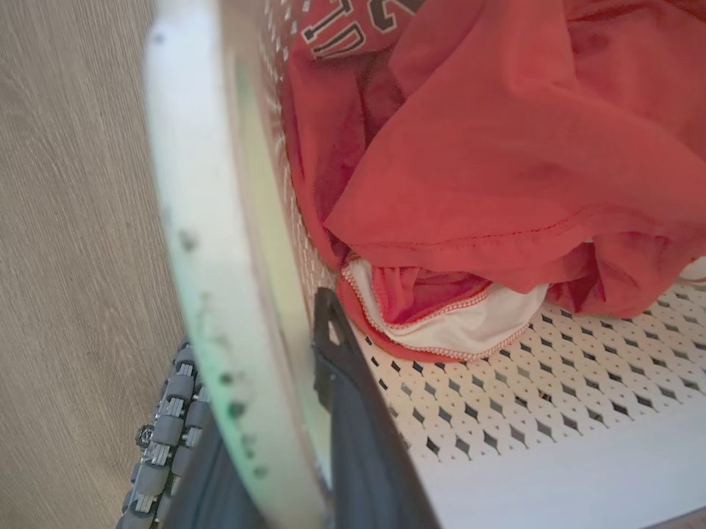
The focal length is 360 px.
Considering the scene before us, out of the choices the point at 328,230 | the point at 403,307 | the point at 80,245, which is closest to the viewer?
the point at 328,230

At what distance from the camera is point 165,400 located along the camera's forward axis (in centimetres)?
26.9

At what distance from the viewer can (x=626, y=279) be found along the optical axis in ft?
0.615

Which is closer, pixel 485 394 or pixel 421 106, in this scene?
pixel 421 106

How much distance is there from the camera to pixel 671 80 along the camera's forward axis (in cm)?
13.8

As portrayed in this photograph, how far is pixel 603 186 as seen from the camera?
0.139 meters

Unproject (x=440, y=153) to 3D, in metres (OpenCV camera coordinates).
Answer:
(0.030, -0.038, 0.126)

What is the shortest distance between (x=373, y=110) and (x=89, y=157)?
1.056ft

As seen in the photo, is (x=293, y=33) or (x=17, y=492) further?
(x=17, y=492)

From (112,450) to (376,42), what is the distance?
546 millimetres

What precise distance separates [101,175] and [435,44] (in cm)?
35.4

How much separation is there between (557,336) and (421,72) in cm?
16.0

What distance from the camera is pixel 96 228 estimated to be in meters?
0.345

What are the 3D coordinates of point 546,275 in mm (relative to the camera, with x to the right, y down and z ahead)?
(91, 5, 180)

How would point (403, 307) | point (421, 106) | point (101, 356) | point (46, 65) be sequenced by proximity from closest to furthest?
1. point (421, 106)
2. point (403, 307)
3. point (46, 65)
4. point (101, 356)

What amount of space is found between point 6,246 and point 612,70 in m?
0.493

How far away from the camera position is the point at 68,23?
28.5cm

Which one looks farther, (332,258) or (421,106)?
(332,258)

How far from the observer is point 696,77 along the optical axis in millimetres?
139

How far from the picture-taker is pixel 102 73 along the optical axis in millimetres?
305

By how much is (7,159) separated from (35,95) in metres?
0.070

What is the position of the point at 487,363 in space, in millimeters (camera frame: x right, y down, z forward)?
(69, 51, 194)

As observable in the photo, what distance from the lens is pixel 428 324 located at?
0.177 meters
